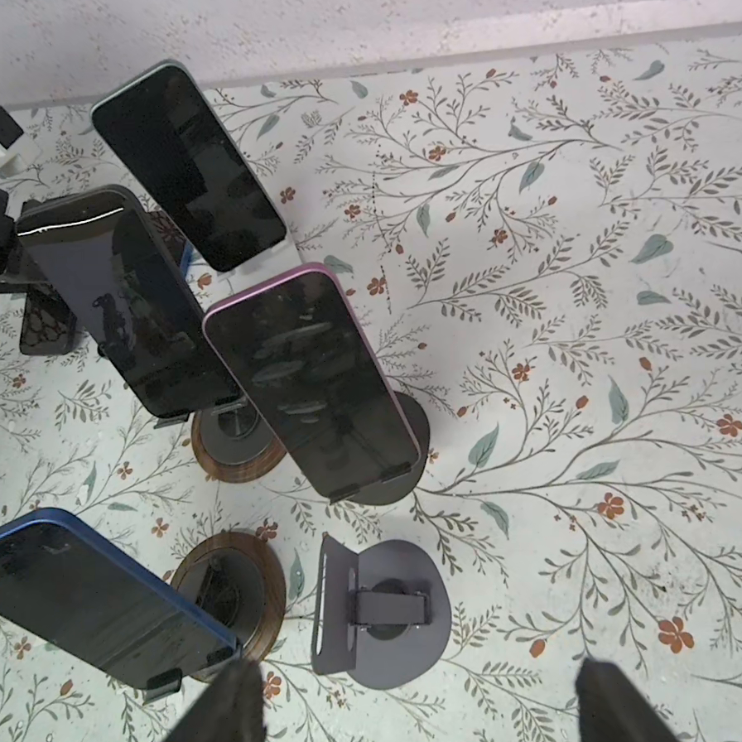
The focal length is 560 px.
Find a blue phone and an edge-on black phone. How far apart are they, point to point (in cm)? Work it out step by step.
Blue phone: at (42, 570), depth: about 26.4 cm
Edge-on black phone: at (92, 239), depth: about 30.7 cm
Difference in the image plane: about 15.7 cm
Depth difference = 30.7 - 26.4 = 4.3 cm
Total distance = sqrt(difference in the image plane^2 + depth difference^2) = sqrt(15.7^2 + 4.3^2) = 16.3 cm
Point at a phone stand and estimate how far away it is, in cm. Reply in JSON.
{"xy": [385, 615], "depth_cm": 32.1}
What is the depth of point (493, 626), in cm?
35.0
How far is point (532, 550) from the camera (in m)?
0.360
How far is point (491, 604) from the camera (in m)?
0.355
